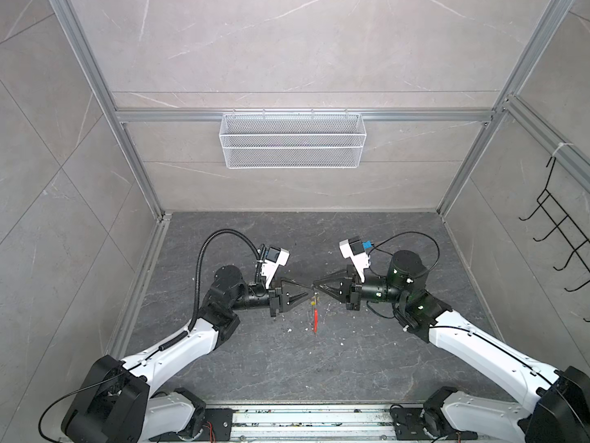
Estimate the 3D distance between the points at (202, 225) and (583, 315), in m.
1.164
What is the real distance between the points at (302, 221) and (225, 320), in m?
0.653
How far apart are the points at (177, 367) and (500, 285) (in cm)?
98.8
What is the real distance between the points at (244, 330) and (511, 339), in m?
0.832
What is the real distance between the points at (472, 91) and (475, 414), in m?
0.869
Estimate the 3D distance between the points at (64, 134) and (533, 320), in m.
1.340
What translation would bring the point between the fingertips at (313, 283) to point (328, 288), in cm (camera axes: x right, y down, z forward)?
3.3, 1.2, -0.2
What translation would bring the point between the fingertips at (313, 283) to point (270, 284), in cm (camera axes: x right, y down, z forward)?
-9.8, -0.1, -2.2
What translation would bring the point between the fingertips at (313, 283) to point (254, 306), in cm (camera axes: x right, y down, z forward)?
-13.3, 5.0, -1.4
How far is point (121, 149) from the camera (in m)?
0.998
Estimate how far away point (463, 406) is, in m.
0.600
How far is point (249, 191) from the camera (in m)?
1.180
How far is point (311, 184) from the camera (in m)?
1.169
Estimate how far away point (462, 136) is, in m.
1.010
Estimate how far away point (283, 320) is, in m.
0.933
